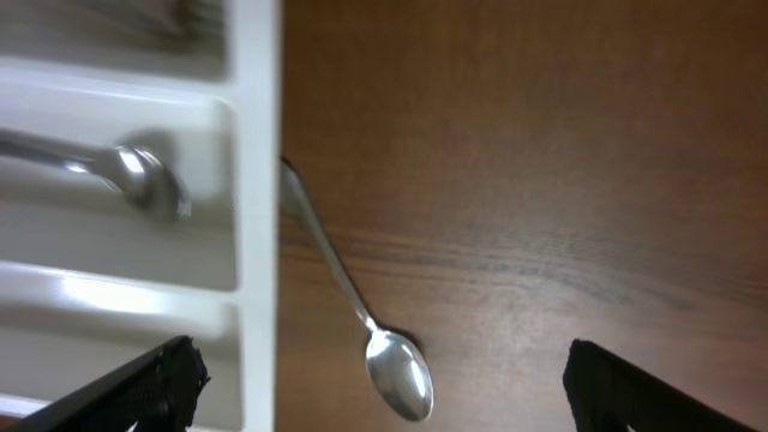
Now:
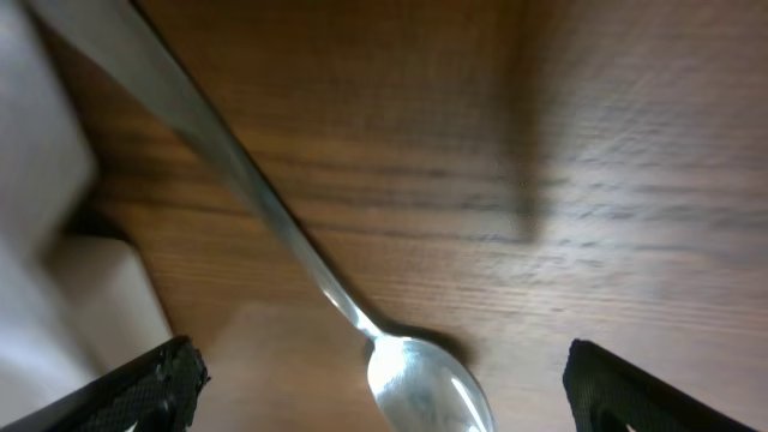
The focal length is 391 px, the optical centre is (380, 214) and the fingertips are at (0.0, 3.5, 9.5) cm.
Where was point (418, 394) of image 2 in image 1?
[393, 373]
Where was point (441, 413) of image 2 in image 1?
[406, 388]
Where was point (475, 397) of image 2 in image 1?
[426, 378]
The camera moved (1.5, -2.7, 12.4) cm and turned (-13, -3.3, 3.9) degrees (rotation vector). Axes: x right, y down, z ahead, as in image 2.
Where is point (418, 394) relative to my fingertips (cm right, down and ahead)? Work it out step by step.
In image 1: (393, 373)
Lens distortion: small
With the camera's turn undone = (393, 373) rotated by (13, 3.3, -3.9) degrees = (421, 275)
Disparity in y = 275 - 394 = -119 px
Pixels from centre = 275 - 214 = 61 px
Depth = (focal length * move down - pixels from centre * move ahead) / disparity = (391 * (-2.7) - 61 * 12.4) / (-119) = (-1055.7 - 756.4) / (-119) = -1812.1 / (-119) = 15.2 cm
Right of the camera = (x - centre x) * depth / focal length = (418 - 380) * 15.2 / 391 = 1.5 cm
Down from the camera = (y - centre y) * depth / focal length = (394 - 214) * 15.2 / 391 = 7.0 cm
From the fingertips = (right, down, depth) - fingertips = (1.5, 7.0, 15.2) - (0.0, 3.5, 9.5) = (1.5, 3.5, 5.7) cm
Between the fingers? no
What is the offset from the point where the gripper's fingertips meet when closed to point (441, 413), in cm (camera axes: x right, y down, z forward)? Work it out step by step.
In image 1: (406, 388)
Lens distortion: small
With the camera's turn undone = (406, 388) rotated by (13, 3.3, -3.9) degrees = (434, 288)
Disparity in y = 288 - 413 = -125 px
Pixels from centre = 288 - 214 = 74 px
Depth = (focal length * move down - pixels from centre * move ahead) / disparity = (391 * (-2.7) - 74 * 12.4) / (-125) = (-1055.7 - 917.6) / (-125) = -1973.3 / (-125) = 15.8 cm
Right of the camera = (x - centre x) * depth / focal length = (441 - 380) * 15.8 / 391 = 2.5 cm
Down from the camera = (y - centre y) * depth / focal length = (413 - 214) * 15.8 / 391 = 8.0 cm
From the fingertips = (right, down, depth) - fingertips = (2.5, 8.0, 15.8) - (0.0, 3.5, 9.5) = (2.5, 4.5, 6.3) cm
Between the fingers? no
